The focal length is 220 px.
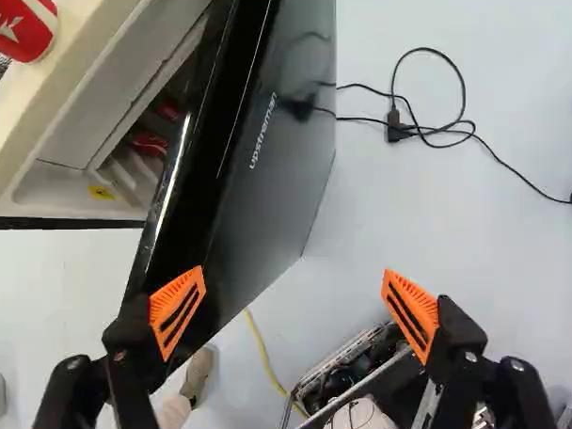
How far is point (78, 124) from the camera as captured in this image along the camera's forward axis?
0.290 meters

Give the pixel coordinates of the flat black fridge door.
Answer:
(274, 188)

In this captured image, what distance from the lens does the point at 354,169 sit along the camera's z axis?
913 millimetres

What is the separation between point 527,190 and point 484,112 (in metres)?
0.329

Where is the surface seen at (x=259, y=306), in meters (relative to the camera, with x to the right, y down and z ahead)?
(-0.114, 0.394, 0.947)

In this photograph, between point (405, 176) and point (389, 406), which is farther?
point (405, 176)

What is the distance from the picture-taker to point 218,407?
0.950 m

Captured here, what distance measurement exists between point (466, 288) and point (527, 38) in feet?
3.195

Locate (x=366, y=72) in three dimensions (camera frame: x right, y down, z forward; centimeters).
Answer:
(32.5, -56.9, 92.2)

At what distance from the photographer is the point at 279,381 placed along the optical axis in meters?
0.907

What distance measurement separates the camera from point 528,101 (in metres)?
0.798

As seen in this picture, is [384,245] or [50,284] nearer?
[384,245]

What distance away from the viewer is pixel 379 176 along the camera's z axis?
89.2 centimetres

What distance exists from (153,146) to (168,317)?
557 mm

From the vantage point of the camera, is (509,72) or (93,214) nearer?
(93,214)

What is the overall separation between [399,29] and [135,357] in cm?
124.9

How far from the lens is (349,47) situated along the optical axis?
94.3cm

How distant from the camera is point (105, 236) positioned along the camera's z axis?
1.126 m
